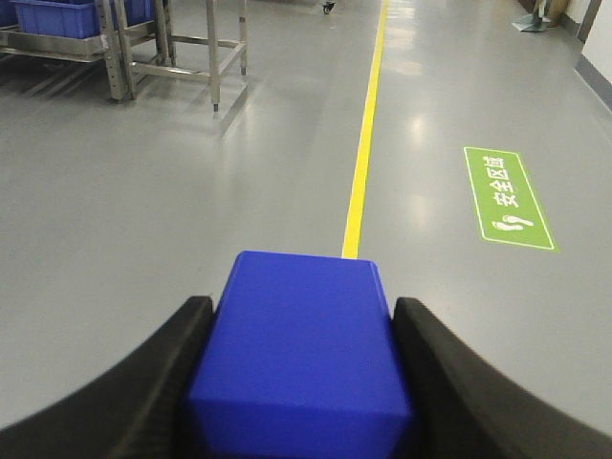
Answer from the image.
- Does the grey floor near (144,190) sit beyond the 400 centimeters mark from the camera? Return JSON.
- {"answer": false}
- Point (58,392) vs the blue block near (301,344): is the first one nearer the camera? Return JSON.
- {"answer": false}
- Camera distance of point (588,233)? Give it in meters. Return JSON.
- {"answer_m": 1.883}
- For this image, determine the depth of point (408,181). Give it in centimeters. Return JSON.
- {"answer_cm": 211.1}
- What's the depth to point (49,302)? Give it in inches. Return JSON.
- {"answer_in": 56.1}
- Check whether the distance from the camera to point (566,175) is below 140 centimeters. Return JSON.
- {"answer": false}
